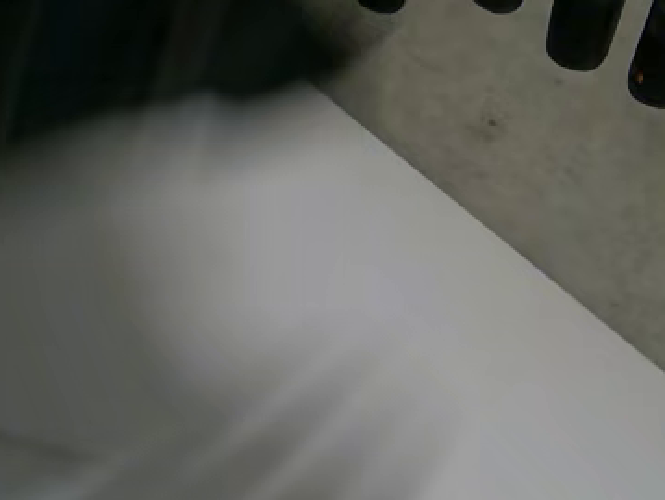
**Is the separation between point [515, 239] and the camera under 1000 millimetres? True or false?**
true

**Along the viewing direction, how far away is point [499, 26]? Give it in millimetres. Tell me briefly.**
637 millimetres from the camera.

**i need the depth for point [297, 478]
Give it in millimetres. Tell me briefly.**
The depth is 293 millimetres.

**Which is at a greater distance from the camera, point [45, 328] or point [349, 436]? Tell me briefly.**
That's point [349, 436].

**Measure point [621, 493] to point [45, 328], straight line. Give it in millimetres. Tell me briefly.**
Straight line: 331 millimetres.

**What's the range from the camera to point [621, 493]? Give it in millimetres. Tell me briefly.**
Its depth is about 419 millimetres.

